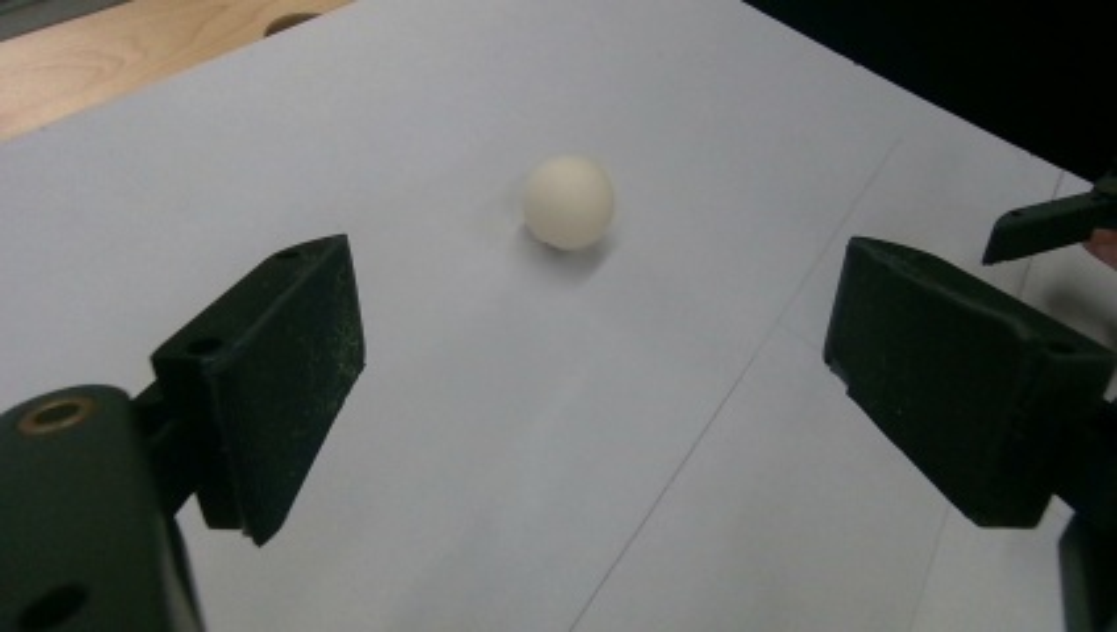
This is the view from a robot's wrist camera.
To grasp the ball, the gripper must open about 4.0 centimetres.
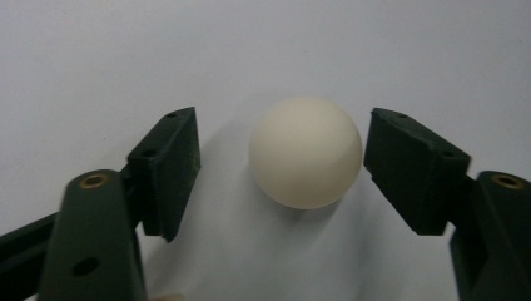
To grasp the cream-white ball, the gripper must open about 3.7 centimetres.
